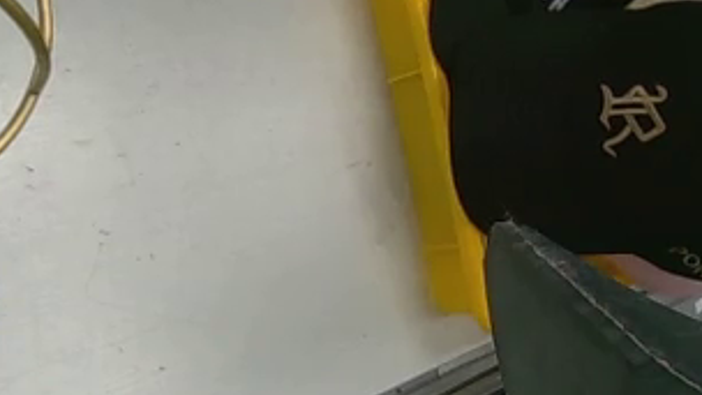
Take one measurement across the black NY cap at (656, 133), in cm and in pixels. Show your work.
Physical size ≈ 16.7 cm
Edge pixels: (656, 5), (656, 264)
Size in pixels = 264 - 5 = 259 px
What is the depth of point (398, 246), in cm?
65.5
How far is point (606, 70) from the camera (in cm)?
55.8
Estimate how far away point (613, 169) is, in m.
0.553
